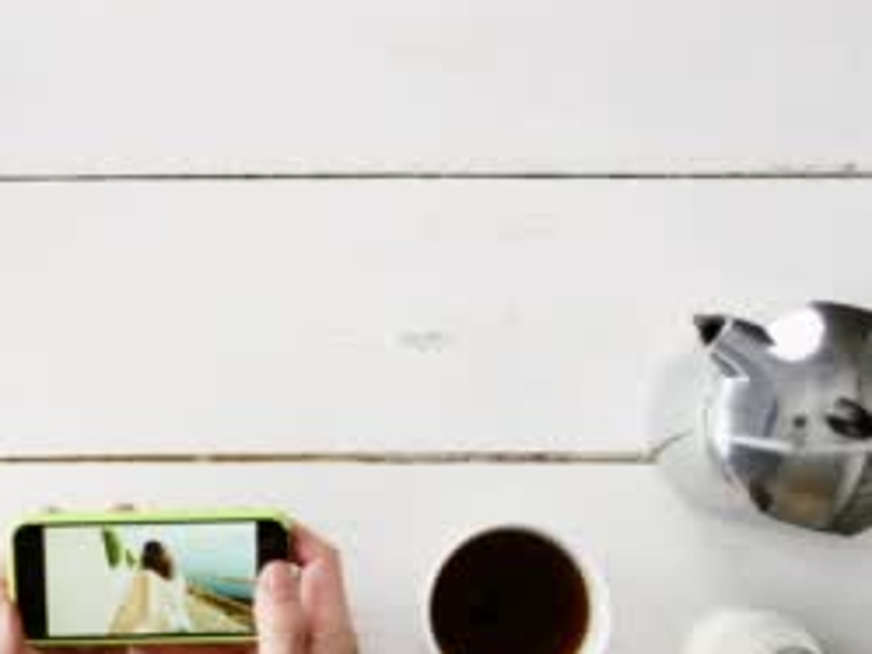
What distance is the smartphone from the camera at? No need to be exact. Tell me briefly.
Approximately 37 inches.
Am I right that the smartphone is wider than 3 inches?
no
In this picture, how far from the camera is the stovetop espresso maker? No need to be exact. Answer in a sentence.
The stovetop espresso maker sits about 35 inches away.
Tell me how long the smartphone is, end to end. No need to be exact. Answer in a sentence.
I make the smartphone about 5 inches.
